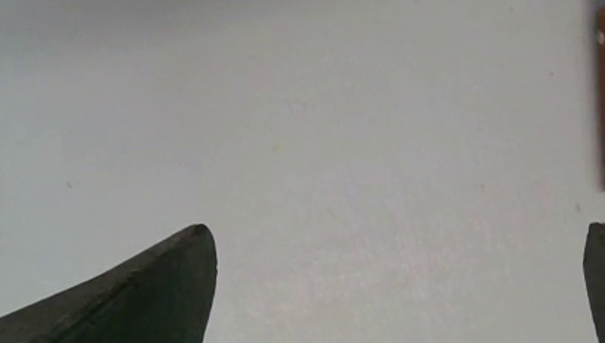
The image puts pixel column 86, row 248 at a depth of twelve inches.
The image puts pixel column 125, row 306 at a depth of four inches.
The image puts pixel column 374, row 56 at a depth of twelve inches.
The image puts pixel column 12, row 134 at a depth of eleven inches.
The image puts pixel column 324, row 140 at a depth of twelve inches.
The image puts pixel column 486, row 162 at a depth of thirteen inches.
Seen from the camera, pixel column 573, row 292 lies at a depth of thirteen inches.
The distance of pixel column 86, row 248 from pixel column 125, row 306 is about eight inches.
